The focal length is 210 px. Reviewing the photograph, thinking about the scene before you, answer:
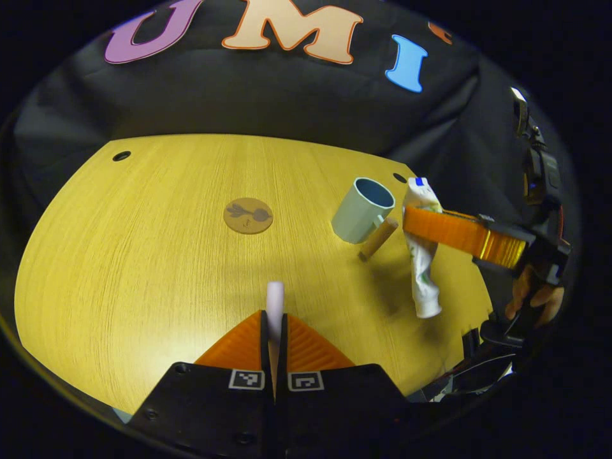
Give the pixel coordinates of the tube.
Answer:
(421,268)

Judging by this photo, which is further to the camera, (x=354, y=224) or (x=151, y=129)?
(x=151, y=129)

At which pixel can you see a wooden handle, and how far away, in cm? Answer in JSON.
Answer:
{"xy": [377, 238], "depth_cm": 29.0}

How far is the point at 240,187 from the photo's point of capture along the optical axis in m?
0.377

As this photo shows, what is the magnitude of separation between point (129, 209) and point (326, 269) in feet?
1.166

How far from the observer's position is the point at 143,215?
0.258m

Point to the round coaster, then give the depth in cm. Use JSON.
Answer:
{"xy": [248, 215], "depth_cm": 32.8}

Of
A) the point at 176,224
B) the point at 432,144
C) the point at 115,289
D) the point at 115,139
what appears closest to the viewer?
the point at 115,289

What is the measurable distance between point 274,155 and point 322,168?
0.428 feet

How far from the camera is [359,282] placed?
0.308 metres

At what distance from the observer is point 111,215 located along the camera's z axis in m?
0.230

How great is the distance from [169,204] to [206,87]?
0.372 meters

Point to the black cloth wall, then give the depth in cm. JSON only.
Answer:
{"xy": [252, 95], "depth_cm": 42.1}

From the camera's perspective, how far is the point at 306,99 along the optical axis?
46.9 centimetres

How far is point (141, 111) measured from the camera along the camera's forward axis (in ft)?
1.070

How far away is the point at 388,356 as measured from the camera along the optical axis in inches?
9.13

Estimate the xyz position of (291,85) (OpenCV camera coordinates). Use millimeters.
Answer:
(-21, -439, 419)

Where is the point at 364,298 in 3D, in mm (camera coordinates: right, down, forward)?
(93, 119, 290)

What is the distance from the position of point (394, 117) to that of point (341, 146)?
24.0cm

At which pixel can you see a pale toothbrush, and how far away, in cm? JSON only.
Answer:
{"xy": [275, 298], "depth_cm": 13.9}

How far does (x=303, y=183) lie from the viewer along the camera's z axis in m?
0.445

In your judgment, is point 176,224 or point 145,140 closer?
point 176,224

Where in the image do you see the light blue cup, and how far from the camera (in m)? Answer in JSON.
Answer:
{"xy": [361, 209], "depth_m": 0.303}
